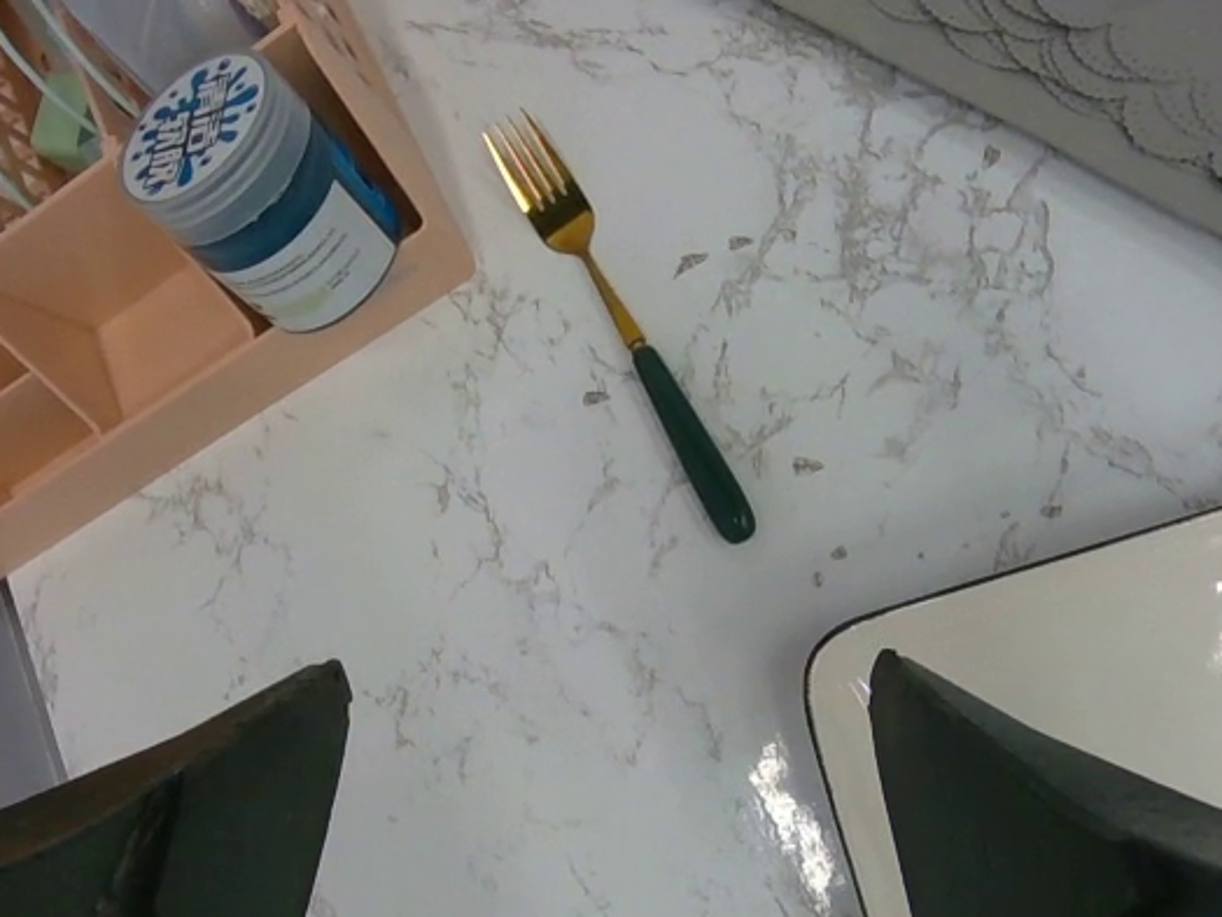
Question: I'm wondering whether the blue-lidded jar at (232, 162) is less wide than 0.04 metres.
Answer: no

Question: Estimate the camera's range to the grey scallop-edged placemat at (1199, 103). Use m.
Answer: I'd estimate 0.296 metres.

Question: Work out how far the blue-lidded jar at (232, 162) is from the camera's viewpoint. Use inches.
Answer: It's about 10.8 inches away.

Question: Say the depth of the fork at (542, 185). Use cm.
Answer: Roughly 36.4 centimetres.

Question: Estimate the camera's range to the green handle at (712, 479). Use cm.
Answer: 32.6 centimetres.

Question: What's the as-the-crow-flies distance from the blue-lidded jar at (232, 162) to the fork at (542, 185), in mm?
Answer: Best guess: 128 millimetres.

